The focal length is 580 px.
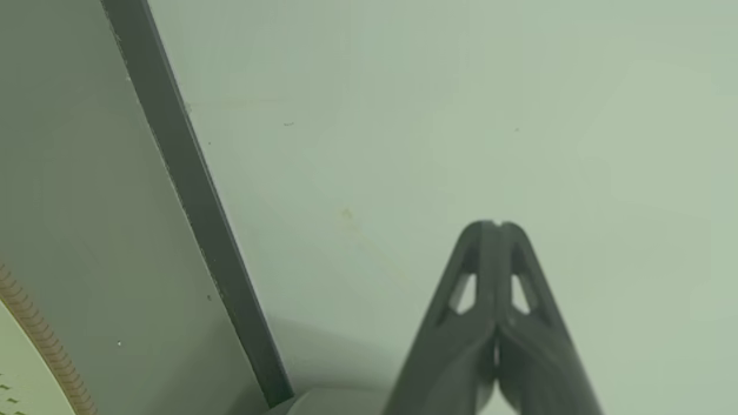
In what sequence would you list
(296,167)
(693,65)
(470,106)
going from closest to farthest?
1. (693,65)
2. (470,106)
3. (296,167)

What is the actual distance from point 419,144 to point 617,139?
8.53 inches

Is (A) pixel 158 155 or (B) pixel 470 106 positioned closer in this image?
(B) pixel 470 106

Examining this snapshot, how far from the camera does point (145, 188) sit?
72.7cm

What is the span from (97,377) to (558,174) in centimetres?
53.9

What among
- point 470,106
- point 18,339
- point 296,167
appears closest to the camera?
point 18,339

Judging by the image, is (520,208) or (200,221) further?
(200,221)

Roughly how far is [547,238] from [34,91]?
542 mm

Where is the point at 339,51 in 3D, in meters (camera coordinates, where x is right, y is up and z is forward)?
(-0.028, 0.164, 0.616)

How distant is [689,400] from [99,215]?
0.761 metres

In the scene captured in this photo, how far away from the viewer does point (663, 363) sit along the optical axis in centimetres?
68.8

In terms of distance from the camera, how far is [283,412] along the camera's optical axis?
81.5 cm

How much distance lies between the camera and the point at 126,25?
2.191 ft

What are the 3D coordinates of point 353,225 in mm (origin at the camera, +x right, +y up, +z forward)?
(-15, -21, 719)

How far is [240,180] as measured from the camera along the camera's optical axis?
0.732 meters

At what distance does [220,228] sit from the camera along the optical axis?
77.4 cm

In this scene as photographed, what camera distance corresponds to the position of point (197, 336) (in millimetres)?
803

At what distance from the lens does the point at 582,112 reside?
56.9cm

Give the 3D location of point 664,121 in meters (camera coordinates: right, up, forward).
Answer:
(0.306, 0.091, 0.547)

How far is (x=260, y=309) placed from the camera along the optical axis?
0.832m

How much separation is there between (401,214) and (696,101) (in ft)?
1.158

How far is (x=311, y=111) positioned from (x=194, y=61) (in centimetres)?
13.6

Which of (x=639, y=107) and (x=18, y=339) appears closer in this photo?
(x=18, y=339)
